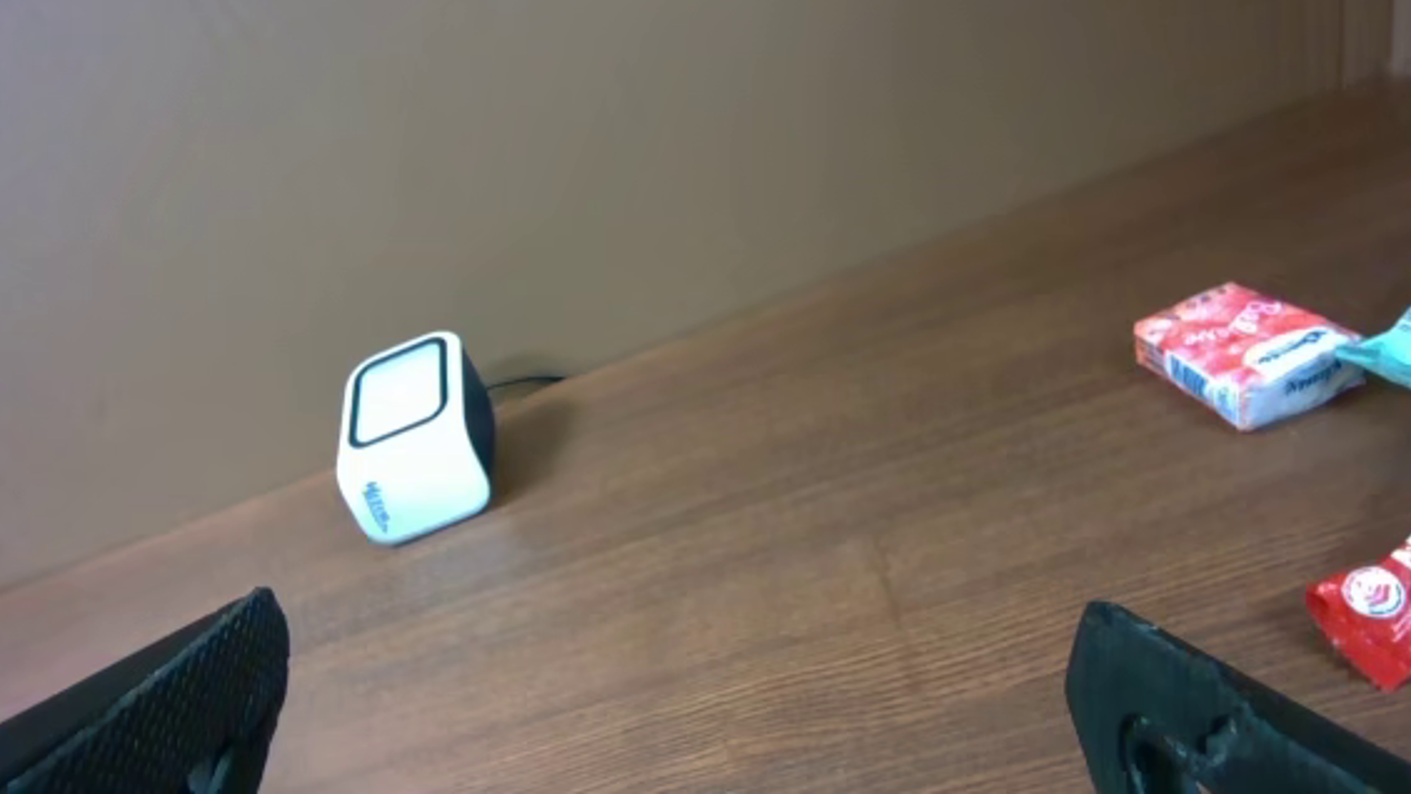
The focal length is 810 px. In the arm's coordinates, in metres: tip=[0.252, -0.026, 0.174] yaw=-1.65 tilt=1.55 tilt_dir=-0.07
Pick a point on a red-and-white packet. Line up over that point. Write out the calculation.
Red-and-white packet: pixel (1382, 605)
Spot straight below the gripper: below the image
Gap right in the image ~ 0.161 m
Gap up in the image ~ 0.113 m
Image right, in the arm's axes = (cos(yaw), sin(yaw)) = (cos(-1.65), sin(-1.65)) = (-0.079, -0.997)
Image up, in the arm's axes = (-sin(yaw), cos(yaw)) = (0.997, -0.079)
Move = gap right * image right + gap up * image up = 0.161 * (-0.079, -0.997) + 0.113 * (0.997, -0.079) = (0.100, -0.169) m
Goal = tip + move = (0.252, -0.026) + (0.100, -0.169) = (0.352, -0.195) m
Length of the move = sqrt(0.100**2 + (-0.169)**2) = 0.196 m
Lined up before moving (within 0.02 m)? 0.196 >= 0.02, so no
